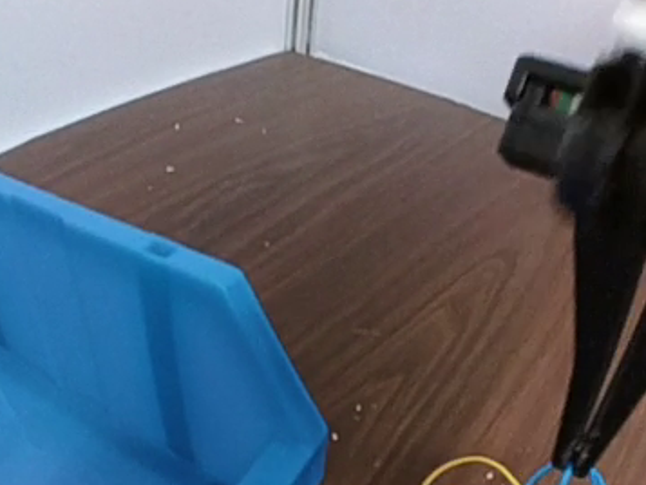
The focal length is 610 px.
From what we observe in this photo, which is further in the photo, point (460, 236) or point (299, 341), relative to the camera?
point (460, 236)

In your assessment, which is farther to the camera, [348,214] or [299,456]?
[348,214]

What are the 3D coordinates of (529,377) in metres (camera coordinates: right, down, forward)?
(0.113, 0.073, 0.314)

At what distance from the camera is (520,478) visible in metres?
0.258

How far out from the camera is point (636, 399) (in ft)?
0.449

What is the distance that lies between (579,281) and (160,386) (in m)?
0.166

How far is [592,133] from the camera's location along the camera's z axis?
70mm

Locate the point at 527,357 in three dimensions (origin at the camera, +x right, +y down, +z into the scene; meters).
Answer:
(0.116, 0.064, 0.327)

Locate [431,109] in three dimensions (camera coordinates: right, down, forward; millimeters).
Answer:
(113, -144, 637)

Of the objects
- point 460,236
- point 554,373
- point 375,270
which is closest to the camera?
point 554,373

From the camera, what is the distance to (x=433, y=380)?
0.309 metres

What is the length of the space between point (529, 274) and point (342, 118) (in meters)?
0.273

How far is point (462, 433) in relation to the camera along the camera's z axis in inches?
11.01

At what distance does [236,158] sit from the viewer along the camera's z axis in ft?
1.670

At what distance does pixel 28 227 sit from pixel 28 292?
0.040 m

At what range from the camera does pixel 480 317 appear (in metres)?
0.355

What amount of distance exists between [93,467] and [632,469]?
0.261 meters

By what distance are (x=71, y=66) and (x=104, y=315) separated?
44.0cm

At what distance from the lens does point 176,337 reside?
0.691 ft

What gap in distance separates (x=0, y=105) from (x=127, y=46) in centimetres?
15.6

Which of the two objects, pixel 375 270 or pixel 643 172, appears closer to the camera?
pixel 643 172

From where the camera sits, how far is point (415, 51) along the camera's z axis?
2.424 ft

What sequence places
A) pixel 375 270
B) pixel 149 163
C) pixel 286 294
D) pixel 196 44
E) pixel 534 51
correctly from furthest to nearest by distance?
1. pixel 196 44
2. pixel 534 51
3. pixel 149 163
4. pixel 375 270
5. pixel 286 294
